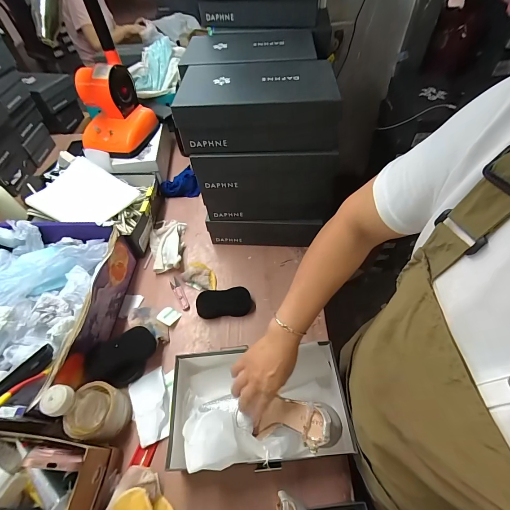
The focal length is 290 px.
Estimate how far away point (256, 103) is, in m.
0.54
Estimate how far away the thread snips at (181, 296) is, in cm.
71.9
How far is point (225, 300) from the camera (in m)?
0.67
